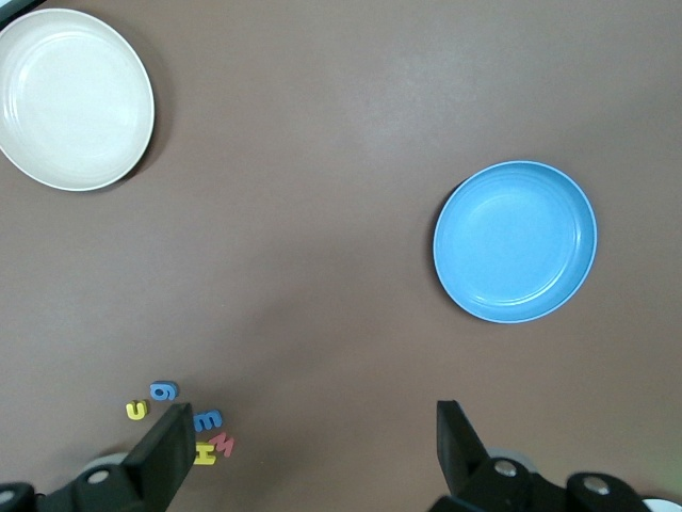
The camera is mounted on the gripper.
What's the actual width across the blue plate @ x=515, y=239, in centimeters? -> 19.5 cm
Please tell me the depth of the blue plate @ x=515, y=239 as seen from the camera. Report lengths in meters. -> 0.514 m
